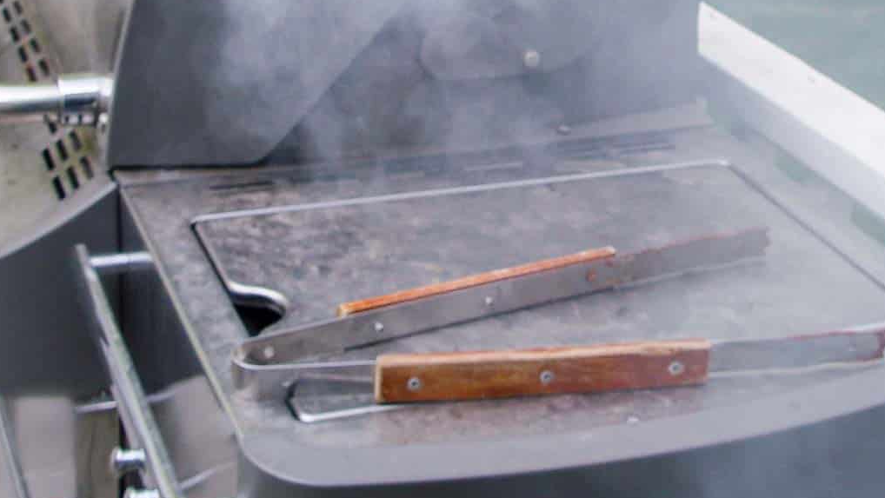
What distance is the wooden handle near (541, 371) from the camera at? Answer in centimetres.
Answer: Approximately 111 cm
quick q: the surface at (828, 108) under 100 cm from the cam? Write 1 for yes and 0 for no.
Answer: 0
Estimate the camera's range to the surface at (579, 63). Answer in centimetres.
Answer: Approximately 148 cm
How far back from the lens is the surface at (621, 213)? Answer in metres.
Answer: Approximately 1.33 m
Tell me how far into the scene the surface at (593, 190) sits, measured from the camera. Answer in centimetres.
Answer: Approximately 137 cm
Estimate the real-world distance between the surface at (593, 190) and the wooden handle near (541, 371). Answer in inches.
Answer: Approximately 11 in
